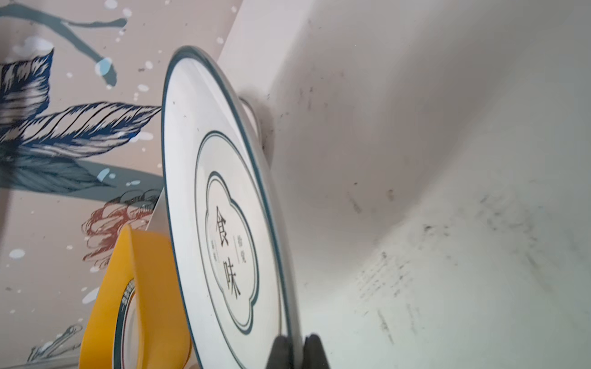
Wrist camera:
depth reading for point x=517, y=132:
166 mm.
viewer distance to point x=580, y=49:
149 mm.
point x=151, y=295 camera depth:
407 mm.
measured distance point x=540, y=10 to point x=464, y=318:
166 mm.
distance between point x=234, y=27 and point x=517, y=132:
419 mm.
